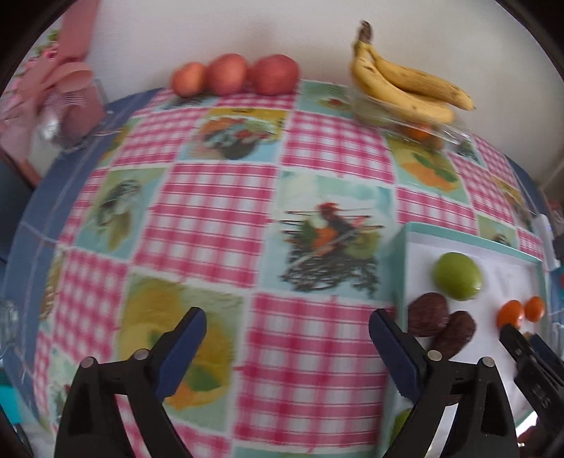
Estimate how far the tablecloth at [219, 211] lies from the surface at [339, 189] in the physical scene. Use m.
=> 0.116 meters
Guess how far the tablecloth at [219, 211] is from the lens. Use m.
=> 0.191 meters
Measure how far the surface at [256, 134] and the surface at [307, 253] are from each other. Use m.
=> 0.157 meters
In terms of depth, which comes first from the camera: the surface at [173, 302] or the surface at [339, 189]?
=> the surface at [173, 302]
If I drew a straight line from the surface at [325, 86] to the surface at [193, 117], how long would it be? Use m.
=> 0.232 meters
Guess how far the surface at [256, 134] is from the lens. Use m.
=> 0.229 meters
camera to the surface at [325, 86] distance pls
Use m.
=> 0.300 meters
